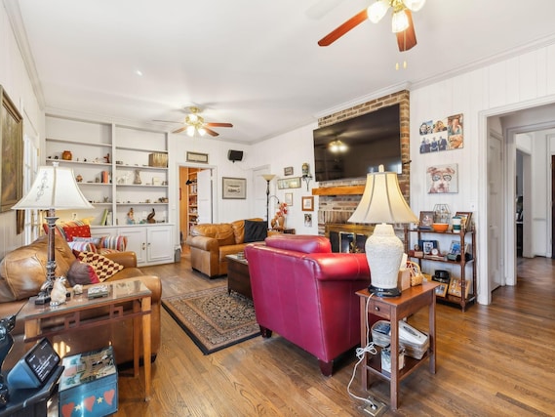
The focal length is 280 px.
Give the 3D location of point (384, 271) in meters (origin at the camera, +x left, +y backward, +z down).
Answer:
(-0.64, -1.65, 0.38)

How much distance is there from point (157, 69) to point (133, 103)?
1.36 m

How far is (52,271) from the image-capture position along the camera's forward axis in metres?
1.69

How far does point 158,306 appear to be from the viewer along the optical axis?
2.16 meters

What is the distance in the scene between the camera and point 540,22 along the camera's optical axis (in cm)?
244

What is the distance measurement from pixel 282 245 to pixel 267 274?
0.29 metres

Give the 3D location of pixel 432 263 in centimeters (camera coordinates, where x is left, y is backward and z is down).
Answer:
(-203, -363, 71)

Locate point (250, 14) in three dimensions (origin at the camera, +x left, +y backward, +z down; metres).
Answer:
(0.23, -2.41, -1.64)

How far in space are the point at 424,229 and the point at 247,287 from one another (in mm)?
2267

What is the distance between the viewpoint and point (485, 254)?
3.21 metres

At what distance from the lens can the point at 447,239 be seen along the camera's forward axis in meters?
3.43

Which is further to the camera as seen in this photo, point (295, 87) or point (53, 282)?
point (295, 87)

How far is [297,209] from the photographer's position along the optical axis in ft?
18.9

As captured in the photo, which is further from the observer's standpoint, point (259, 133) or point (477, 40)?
point (259, 133)

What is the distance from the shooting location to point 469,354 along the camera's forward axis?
216 cm

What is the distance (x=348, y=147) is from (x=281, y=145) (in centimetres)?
211

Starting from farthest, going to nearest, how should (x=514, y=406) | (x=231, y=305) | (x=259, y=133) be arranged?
(x=259, y=133) → (x=231, y=305) → (x=514, y=406)

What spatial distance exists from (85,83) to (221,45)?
85.1 inches

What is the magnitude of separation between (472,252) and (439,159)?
47.1 inches

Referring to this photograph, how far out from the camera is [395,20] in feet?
6.34

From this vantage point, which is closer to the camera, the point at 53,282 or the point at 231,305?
the point at 53,282

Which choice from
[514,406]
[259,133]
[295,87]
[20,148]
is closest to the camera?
[514,406]

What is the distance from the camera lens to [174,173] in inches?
236
